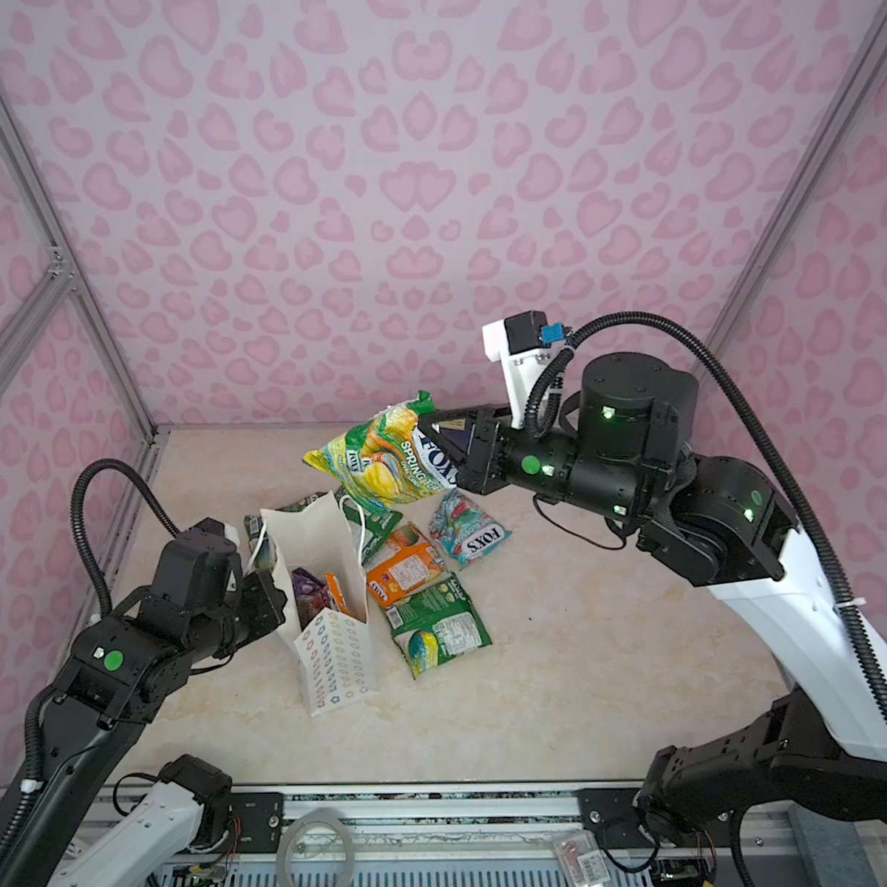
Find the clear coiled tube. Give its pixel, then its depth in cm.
(331, 818), 70.8 cm
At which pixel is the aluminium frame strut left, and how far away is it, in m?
(52, 278), 0.902 m
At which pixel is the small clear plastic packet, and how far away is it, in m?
(579, 858), 0.701 m
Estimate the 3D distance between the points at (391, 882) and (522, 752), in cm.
24.8
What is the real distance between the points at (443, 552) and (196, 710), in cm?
48.2
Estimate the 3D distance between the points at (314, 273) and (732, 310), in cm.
78.3
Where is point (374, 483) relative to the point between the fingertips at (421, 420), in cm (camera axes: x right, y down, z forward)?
-4.6, 6.1, 4.4
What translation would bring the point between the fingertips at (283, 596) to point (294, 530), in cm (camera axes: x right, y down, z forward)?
0.2, -7.6, 7.7
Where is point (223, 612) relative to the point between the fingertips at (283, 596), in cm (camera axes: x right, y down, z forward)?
-3.4, -1.7, -14.5
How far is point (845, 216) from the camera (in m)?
0.818
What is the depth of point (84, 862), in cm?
51.6
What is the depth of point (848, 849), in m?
0.701
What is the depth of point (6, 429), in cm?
82.6
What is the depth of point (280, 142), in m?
0.838
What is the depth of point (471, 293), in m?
1.037
